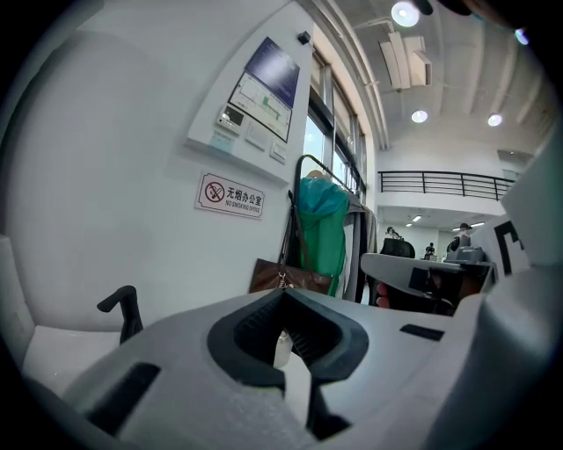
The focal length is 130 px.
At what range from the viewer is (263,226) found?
539 mm

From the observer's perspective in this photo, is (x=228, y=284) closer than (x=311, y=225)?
Yes

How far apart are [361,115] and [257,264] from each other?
189.26 inches

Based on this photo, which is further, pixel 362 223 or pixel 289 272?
pixel 362 223

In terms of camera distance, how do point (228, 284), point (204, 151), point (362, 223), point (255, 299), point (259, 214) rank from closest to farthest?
point (255, 299), point (204, 151), point (228, 284), point (259, 214), point (362, 223)

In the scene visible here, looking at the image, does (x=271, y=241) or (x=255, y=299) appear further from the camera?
(x=271, y=241)

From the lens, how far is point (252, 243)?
502 millimetres

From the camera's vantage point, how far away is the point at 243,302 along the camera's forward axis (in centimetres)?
8.4

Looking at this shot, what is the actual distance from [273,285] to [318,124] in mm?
1881

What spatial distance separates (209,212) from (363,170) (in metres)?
4.47

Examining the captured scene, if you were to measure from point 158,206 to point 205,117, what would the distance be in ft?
0.92

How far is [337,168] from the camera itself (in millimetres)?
1924

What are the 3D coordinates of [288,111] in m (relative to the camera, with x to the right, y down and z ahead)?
(0.035, -0.550, 0.523)

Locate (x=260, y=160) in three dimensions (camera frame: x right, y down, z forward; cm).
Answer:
(-7.4, -23.2, 44.3)

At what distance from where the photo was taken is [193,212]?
0.34 metres

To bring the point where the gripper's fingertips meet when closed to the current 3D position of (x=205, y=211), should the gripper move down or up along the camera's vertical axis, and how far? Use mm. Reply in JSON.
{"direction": "up", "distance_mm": 95}

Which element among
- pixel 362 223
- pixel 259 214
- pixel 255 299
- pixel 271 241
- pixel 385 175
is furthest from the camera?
pixel 385 175

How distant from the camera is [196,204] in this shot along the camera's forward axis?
0.35 m

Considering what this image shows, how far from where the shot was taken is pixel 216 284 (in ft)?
1.32

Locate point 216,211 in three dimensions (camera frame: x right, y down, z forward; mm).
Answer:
(-205, -44, 396)

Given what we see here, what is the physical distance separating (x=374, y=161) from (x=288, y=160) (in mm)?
4482

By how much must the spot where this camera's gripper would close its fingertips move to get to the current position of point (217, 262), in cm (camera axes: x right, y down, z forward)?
(-21.8, 7.0, 29.4)

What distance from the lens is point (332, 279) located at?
23.01 inches

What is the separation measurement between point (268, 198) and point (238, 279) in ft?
1.12

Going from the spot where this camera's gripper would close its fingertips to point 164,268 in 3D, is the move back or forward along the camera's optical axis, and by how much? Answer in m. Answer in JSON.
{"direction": "forward", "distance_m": 0.175}

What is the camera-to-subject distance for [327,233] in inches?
25.18

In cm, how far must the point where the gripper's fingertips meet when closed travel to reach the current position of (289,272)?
44.6
